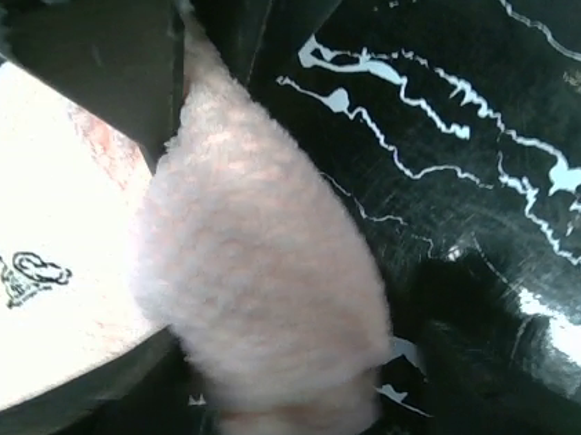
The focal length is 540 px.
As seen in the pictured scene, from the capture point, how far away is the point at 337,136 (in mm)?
166

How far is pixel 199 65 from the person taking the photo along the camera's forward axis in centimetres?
9.6

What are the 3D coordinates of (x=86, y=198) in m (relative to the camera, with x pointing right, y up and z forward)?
(-0.067, 0.006, 0.182)

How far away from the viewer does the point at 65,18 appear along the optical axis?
0.065 metres

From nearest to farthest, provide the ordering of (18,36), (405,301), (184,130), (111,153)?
(18,36) → (184,130) → (405,301) → (111,153)

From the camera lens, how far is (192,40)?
0.097 meters

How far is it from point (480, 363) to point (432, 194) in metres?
0.062

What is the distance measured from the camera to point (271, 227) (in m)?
0.106

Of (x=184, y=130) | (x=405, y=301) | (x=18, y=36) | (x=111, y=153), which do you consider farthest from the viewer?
(x=111, y=153)

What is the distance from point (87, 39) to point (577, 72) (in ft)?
0.435

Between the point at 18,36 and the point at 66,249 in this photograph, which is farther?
the point at 66,249

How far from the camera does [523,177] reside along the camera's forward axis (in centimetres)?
14.9

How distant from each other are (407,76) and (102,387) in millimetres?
121

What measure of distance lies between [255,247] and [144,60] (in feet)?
0.137

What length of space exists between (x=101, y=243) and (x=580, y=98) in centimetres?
15.1

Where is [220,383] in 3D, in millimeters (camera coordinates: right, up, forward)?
(-16, -39, 123)

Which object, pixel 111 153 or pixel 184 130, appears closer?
pixel 184 130

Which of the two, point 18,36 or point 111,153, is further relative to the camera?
point 111,153

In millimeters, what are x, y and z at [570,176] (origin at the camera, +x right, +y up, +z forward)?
(77, 11, 145)

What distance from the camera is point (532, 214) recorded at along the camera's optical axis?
0.481ft

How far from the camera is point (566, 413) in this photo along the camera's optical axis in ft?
0.252

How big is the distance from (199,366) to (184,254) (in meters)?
0.031

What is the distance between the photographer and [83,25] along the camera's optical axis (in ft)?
0.220
